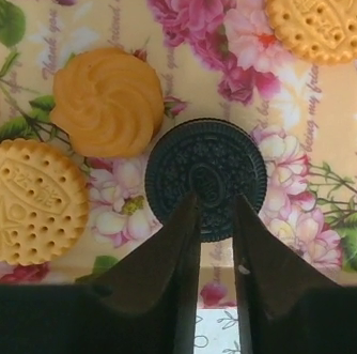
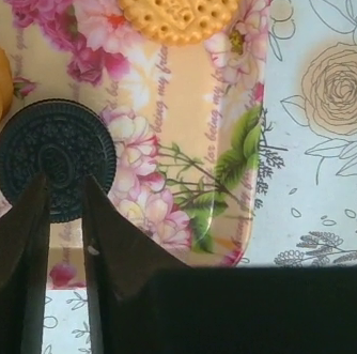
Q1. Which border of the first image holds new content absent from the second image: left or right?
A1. left

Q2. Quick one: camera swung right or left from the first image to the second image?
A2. right

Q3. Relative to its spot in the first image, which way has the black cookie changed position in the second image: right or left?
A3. left

